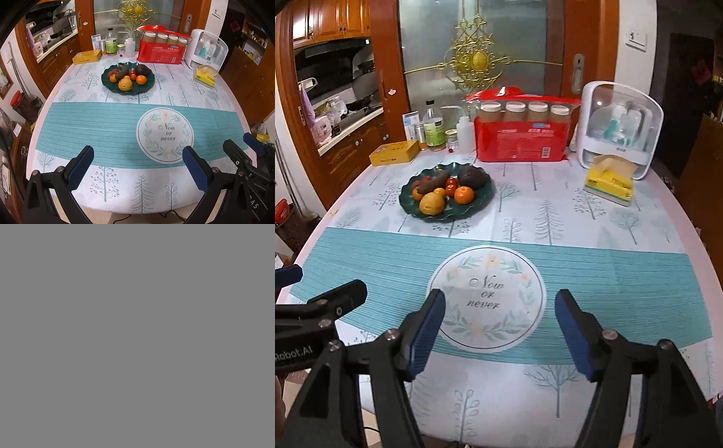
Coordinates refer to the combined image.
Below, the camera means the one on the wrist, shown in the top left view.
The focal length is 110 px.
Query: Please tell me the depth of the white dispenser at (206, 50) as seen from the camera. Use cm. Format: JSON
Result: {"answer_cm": 49.6}
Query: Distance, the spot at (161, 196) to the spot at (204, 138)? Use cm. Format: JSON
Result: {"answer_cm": 25.3}
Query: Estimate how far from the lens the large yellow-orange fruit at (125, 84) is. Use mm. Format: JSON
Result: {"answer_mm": 387}
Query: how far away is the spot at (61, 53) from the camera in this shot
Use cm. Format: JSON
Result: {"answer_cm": 111.5}
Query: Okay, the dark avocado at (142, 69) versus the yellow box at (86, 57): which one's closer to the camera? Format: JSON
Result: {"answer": "dark avocado"}
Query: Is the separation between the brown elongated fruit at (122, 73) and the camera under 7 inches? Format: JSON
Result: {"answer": false}
